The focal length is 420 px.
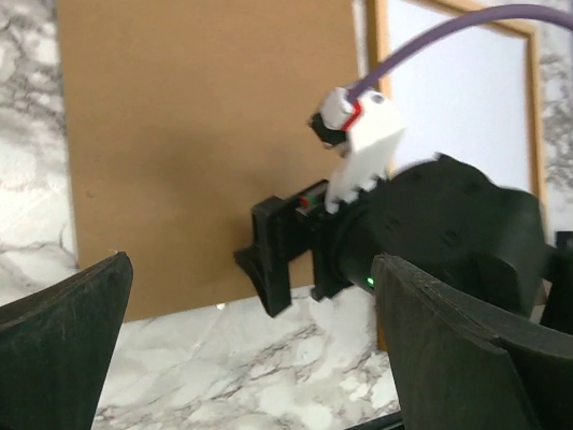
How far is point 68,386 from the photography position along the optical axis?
3.91 inches

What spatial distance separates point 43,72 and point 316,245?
0.799 feet

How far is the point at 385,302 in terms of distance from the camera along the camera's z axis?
0.136 metres

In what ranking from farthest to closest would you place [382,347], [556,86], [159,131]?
[556,86] → [382,347] → [159,131]

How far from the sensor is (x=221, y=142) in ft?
1.261

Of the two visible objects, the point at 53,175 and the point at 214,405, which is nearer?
the point at 53,175

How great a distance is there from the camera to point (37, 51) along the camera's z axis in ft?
1.012

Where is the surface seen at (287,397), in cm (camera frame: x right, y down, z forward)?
(0.1, 18.0, 41.6)

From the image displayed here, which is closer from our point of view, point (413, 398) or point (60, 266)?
point (413, 398)

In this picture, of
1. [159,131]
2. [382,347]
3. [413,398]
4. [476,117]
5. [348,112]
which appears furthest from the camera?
[476,117]

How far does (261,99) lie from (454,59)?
1.029ft

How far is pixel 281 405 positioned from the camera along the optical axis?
412 millimetres

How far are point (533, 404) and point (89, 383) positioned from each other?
104 millimetres

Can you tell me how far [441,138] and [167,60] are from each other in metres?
0.361

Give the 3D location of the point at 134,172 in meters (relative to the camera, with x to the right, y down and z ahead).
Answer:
(-0.125, -0.035, 0.343)

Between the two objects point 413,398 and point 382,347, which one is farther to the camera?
point 382,347

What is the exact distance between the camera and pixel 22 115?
0.991 feet

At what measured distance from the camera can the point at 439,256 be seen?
0.596ft

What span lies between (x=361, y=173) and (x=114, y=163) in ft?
0.645

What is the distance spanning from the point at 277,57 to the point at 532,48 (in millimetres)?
458

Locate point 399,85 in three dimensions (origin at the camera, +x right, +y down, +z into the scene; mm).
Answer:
(136, -157, 512)

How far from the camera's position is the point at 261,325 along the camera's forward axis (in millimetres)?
404

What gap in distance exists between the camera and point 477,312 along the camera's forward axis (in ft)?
0.308
